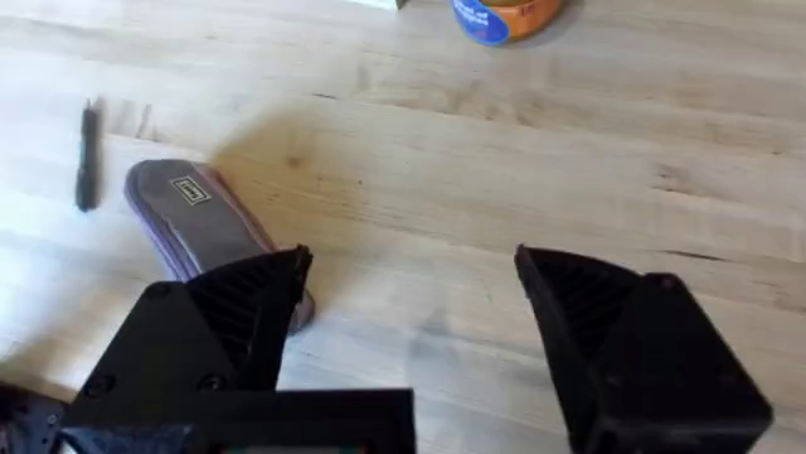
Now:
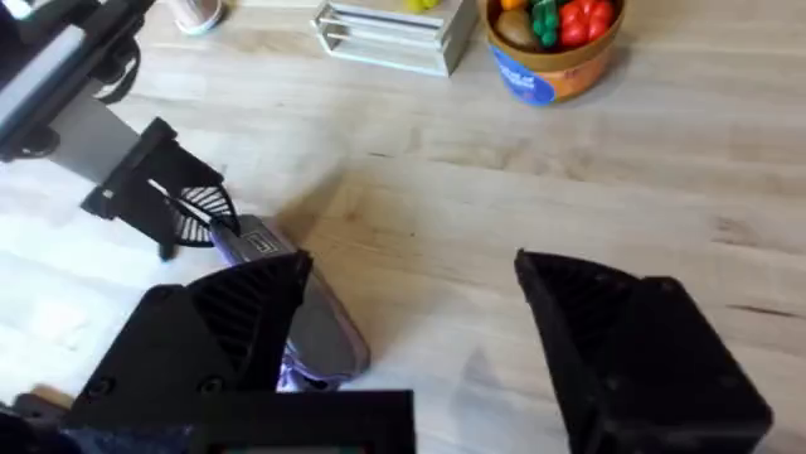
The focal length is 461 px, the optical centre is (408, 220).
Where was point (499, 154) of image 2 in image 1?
[450, 97]
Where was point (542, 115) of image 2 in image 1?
[494, 55]
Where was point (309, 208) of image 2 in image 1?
[245, 153]
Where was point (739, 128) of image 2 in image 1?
[686, 75]
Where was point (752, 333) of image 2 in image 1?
[685, 276]
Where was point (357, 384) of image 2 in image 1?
[300, 337]
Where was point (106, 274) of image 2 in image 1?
[15, 226]
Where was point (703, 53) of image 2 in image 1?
out of view
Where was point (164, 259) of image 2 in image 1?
[83, 209]
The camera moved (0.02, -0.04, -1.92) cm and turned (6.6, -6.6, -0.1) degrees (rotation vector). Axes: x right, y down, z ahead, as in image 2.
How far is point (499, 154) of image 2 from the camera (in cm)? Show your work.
In image 1: (450, 97)
Lens distortion: small
With the camera's turn undone = (450, 97) rotated by (-6.6, 6.6, 0.1) degrees = (503, 151)
Shift in x = 503 − 499 = 4 px, too small to triangulate
Depth by eye ≈ 52.4 cm
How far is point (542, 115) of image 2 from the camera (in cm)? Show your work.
In image 1: (494, 55)
Lens distortion: small
With the camera's turn undone = (494, 55) rotated by (-6.6, 6.6, 0.1) degrees = (547, 109)
Shift in y = 109 − 115 = -6 px, too small to triangulate
Depth by eye ≈ 53.0 cm
